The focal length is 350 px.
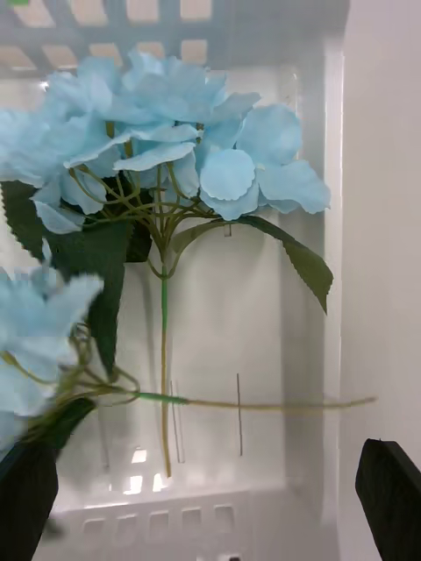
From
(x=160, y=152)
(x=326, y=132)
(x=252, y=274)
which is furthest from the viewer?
(x=252, y=274)

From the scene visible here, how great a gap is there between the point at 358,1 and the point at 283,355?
25.3cm

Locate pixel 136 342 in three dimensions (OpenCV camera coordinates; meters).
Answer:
(-0.054, 0.046, 0.256)

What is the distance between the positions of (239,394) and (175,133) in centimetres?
19.7

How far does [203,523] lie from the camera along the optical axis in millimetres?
260

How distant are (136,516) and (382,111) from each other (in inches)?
14.07

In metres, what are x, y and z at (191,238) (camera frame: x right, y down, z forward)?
(-0.012, -0.029, 0.242)

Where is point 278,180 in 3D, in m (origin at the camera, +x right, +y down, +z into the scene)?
(0.034, -0.050, 0.169)

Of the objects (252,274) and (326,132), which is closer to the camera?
(326,132)

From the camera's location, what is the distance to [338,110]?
8.02 inches

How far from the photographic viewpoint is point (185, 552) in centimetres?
24.0

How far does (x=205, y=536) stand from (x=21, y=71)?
13.28 inches

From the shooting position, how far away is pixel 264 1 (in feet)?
0.54

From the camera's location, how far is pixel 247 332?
26.0 centimetres

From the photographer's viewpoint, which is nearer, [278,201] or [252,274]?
[278,201]

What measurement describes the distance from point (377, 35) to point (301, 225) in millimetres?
141

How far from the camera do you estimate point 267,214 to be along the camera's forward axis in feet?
0.80

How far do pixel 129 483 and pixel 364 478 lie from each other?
9.19 inches

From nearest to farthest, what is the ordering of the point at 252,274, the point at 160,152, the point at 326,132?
the point at 160,152 → the point at 326,132 → the point at 252,274

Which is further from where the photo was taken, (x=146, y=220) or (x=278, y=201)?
(x=146, y=220)

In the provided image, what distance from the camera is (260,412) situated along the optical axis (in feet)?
0.90

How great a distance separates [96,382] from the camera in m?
0.26

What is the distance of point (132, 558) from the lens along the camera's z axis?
0.777ft
